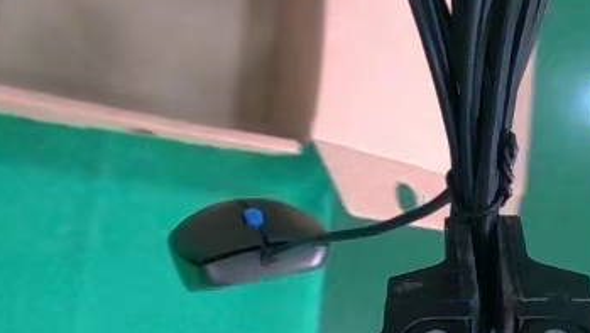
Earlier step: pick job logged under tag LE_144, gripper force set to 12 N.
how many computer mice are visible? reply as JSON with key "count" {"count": 1}
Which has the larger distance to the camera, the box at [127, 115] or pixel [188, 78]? For the box at [127, 115] versus pixel [188, 78], the deeper object is pixel [188, 78].
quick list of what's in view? mouse, cord, open cardboard box, black gripper, green surface
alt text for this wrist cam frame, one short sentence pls A dark computer mouse with a cord lies near an open cardboard box on a green surface.
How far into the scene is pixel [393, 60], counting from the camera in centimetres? The depth of pixel [393, 60] is 50.2 cm.
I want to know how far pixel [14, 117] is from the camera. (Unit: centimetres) The distance from the camera to pixel [14, 117] is 45.2 cm.
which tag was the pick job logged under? LE_144
